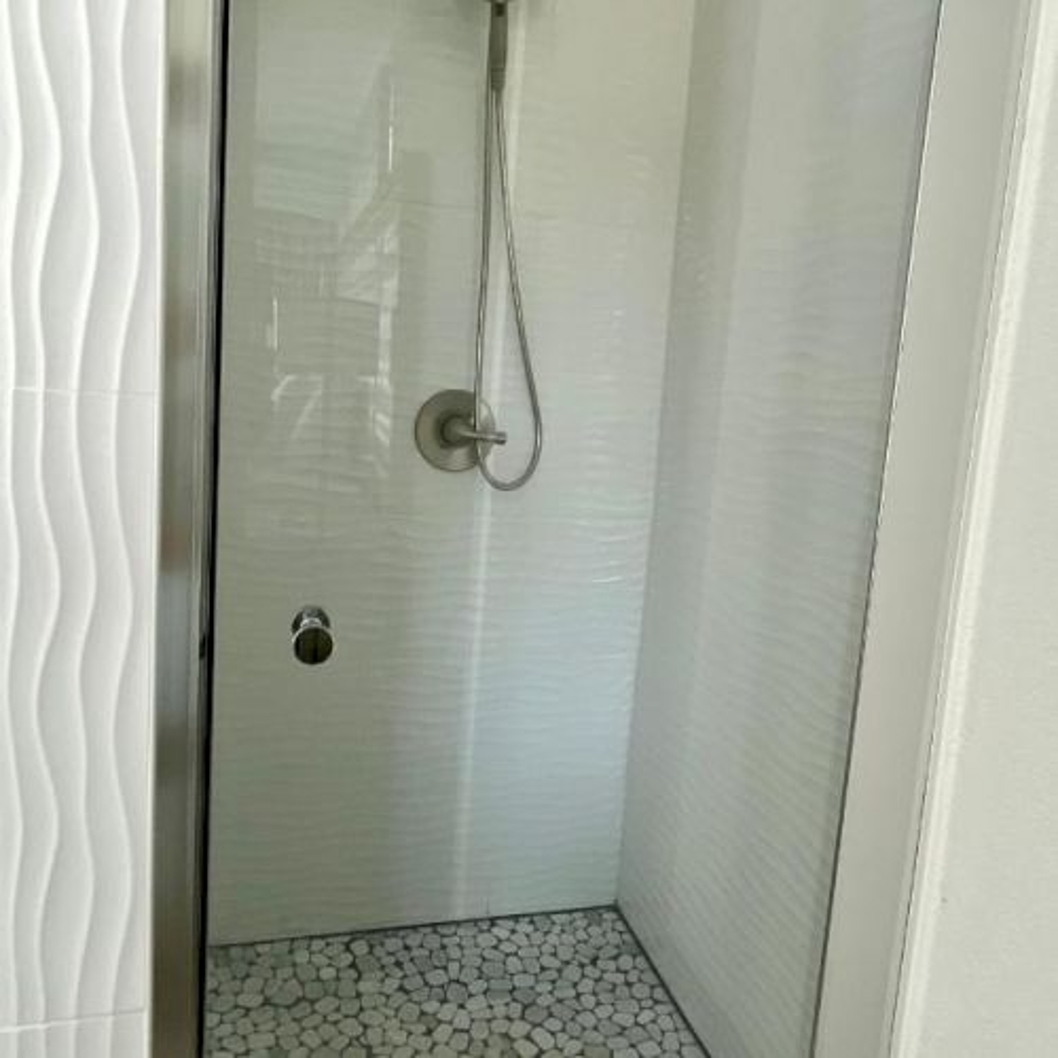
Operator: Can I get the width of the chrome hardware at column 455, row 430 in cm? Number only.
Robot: 16
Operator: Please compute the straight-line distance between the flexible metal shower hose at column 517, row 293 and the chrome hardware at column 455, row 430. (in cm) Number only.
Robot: 30
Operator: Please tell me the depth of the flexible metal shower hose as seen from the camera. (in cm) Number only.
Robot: 306
